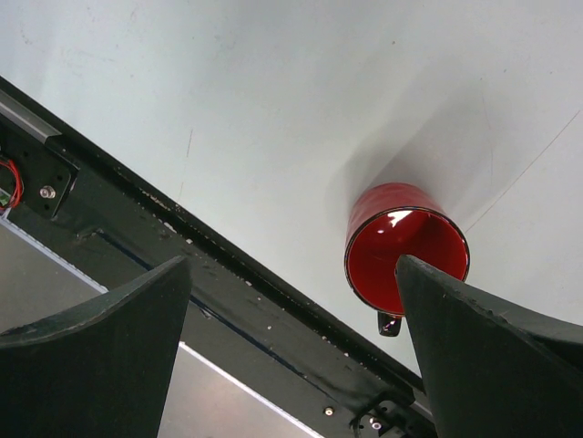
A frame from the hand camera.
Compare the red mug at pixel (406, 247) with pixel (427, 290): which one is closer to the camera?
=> pixel (427, 290)
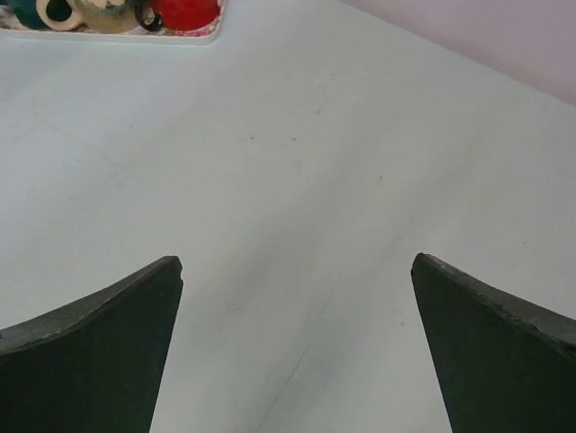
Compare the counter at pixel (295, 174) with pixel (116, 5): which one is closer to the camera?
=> counter at pixel (295, 174)
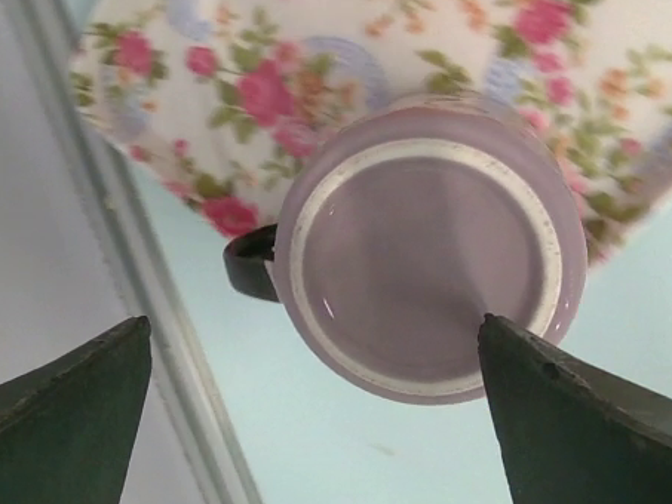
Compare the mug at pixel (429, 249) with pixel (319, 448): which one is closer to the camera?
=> mug at pixel (429, 249)
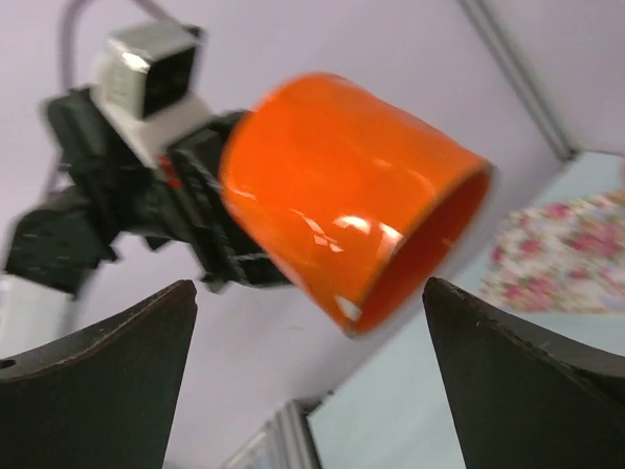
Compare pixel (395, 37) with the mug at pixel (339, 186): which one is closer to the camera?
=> mug at pixel (339, 186)
